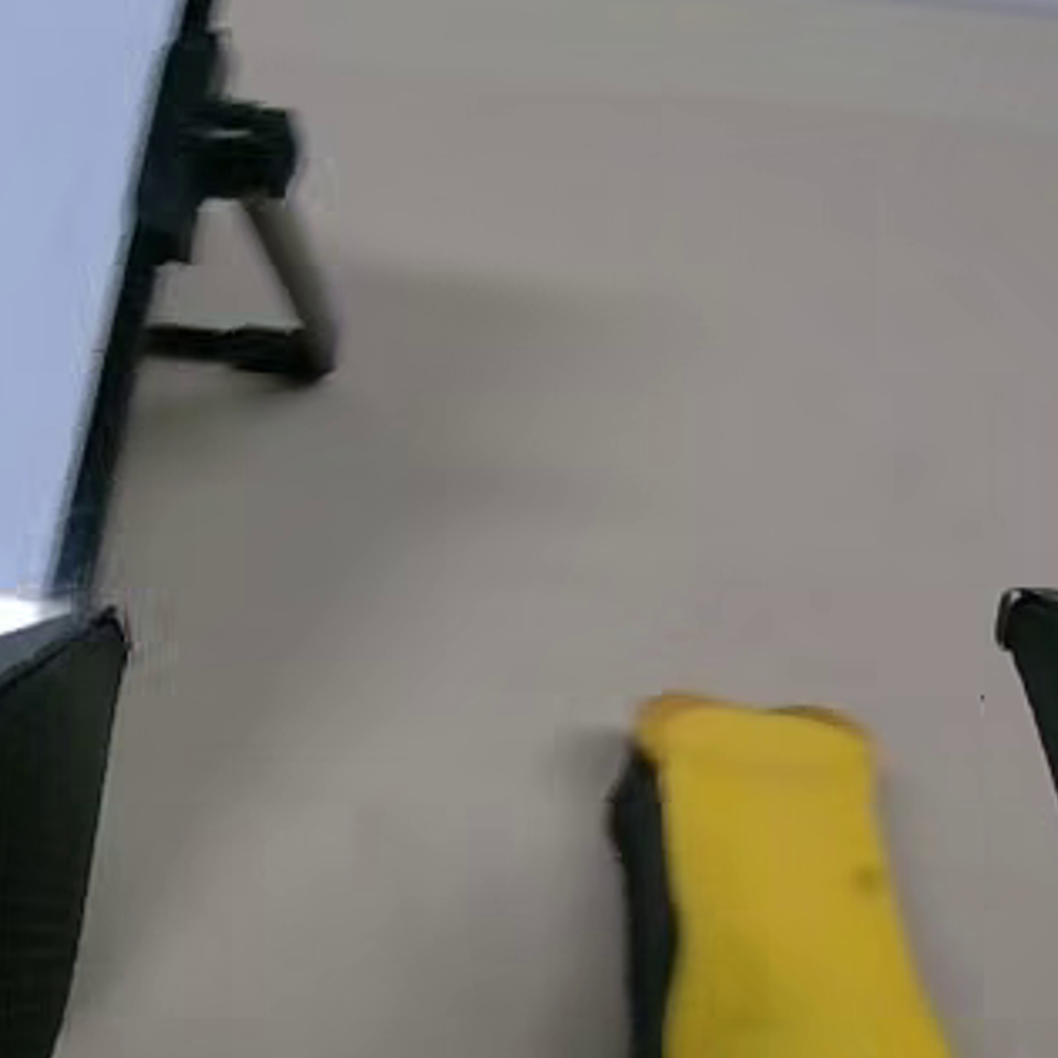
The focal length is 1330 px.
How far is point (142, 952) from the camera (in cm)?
21.4
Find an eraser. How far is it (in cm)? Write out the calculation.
Pixel: (787, 955)
Edges: (627, 961), (909, 950)
Size in pixels = sqrt((909 - 627)^2 + (961 - 950)^2) = 282 px
Actual size ≈ 4.3 cm
Distance = focal length * actual size / size in pixels = 1330 * 4.3 / 282 = 20.3 cm
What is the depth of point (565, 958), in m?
0.222
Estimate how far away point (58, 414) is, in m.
0.192
